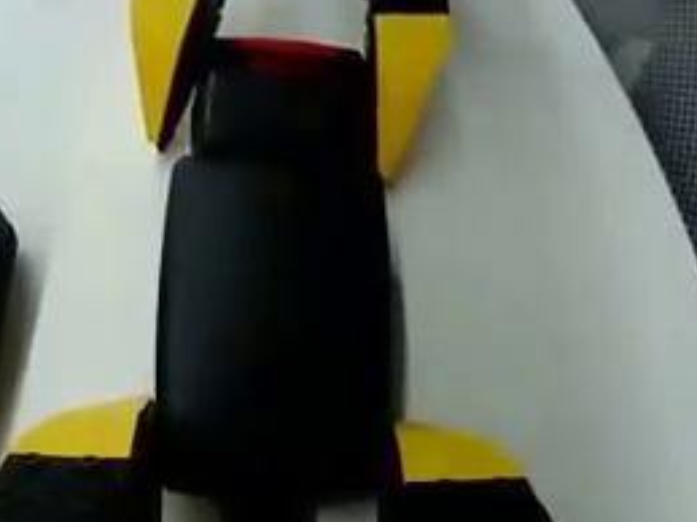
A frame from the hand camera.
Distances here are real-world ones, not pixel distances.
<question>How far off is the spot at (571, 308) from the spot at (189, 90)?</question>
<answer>13.3cm</answer>
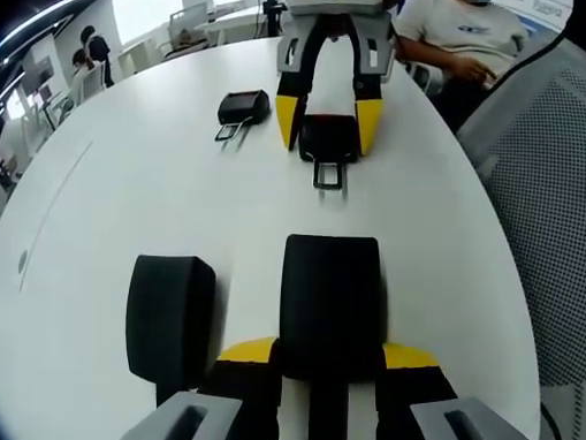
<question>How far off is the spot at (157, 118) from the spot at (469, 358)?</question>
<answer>44.7cm</answer>
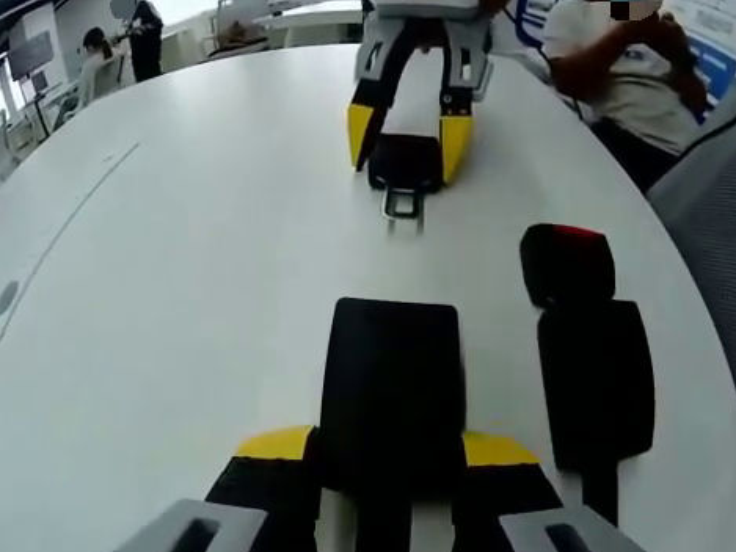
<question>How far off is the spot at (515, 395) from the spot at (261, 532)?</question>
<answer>12.2cm</answer>
